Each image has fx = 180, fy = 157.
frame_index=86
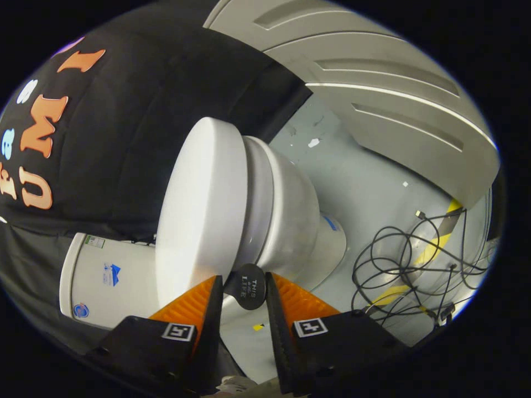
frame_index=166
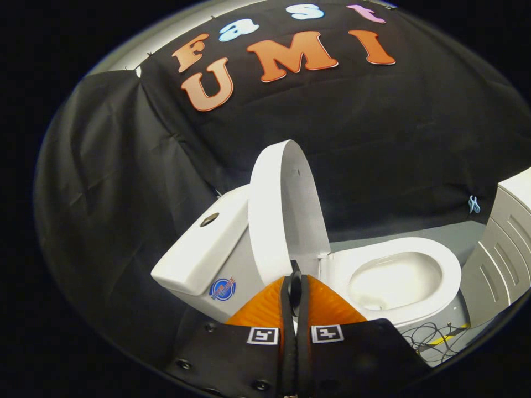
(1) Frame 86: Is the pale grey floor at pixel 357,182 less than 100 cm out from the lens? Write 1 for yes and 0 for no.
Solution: 1
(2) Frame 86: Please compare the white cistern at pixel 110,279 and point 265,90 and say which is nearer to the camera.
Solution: The white cistern at pixel 110,279
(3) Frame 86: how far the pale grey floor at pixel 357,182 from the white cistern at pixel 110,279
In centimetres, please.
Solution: 70.4 cm
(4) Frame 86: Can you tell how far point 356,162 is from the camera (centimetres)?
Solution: 42.1 cm
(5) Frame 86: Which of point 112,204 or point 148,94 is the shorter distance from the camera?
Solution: Point 148,94
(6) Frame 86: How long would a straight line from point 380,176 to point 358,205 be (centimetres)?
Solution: 9.7 cm
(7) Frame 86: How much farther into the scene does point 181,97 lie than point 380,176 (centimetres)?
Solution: 20.0 cm
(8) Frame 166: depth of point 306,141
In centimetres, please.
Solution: 88.7 cm
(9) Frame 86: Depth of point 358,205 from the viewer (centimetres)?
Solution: 39.0 cm
